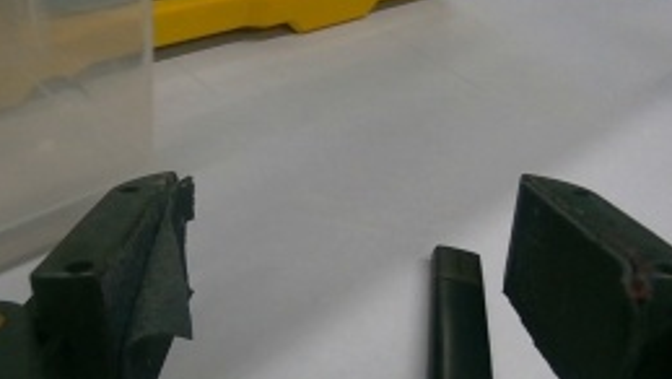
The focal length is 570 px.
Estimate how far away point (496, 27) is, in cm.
34.2
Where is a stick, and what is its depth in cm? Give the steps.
Position in the image: (457, 330)
Opposite edges: (429, 336), (486, 336)
Span in the image = 486 - 429 = 57 px
True span: about 1.7 cm
Depth = focal length * true span / span in the image = 570 * 1.7 / 57 = 17.0 cm
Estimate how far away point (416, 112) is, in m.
0.258
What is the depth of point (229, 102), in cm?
23.6
